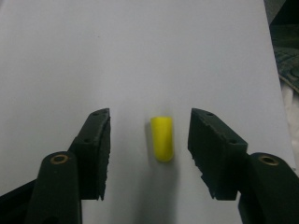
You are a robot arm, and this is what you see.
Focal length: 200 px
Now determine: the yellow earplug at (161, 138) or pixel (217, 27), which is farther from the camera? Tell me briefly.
Pixel (217, 27).
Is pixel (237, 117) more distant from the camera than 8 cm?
Yes
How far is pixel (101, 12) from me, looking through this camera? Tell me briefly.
I'd say 14.8 cm.
